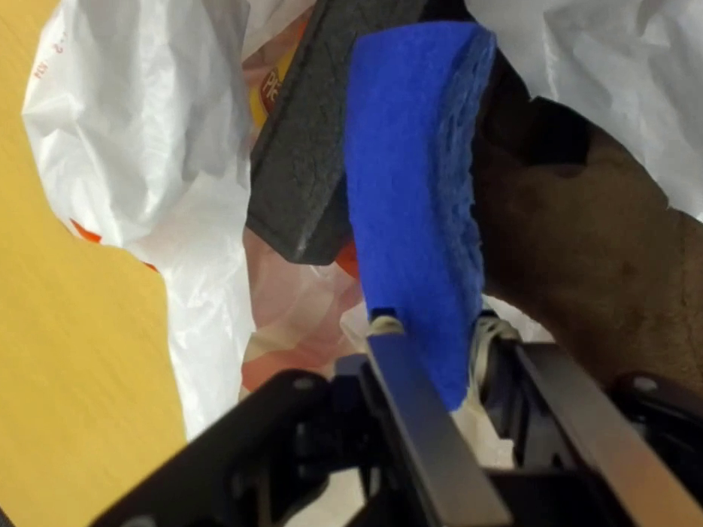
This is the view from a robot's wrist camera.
Q: Can you tell how far the surface at 307,328 is from the camera, in cm?
A: approximately 35 centimeters
Q: From where this photo was taken, how far away is the blue felt block @ 403,161, in cm?
A: approximately 15 centimeters
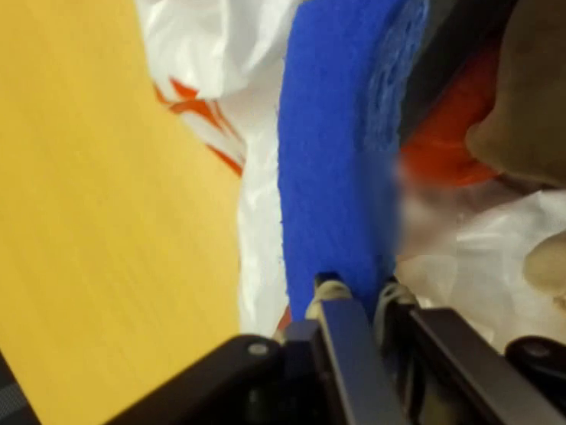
Q: Can you tell how far the blue strip @ 334,131 is from the camera, in cm?
A: approximately 16 centimeters
Q: From where this photo was taken, how far away is the surface at 97,374, in cm?
A: approximately 59 centimeters
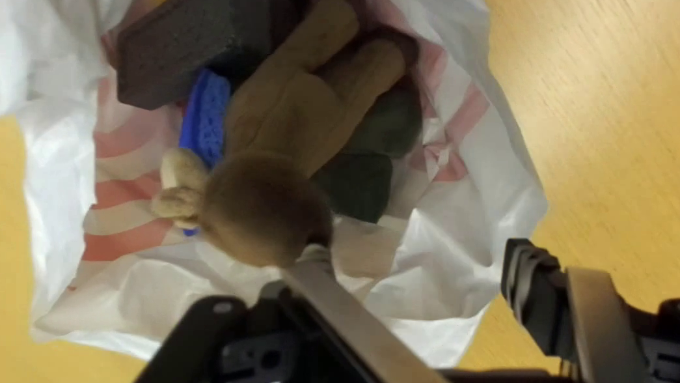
Q: Can you tell how far the surface at 492,6 is from the camera, in cm?
A: approximately 32 centimeters
Q: From where this photo was taken, how far away is the surface at 651,123, in cm?
A: approximately 35 centimeters
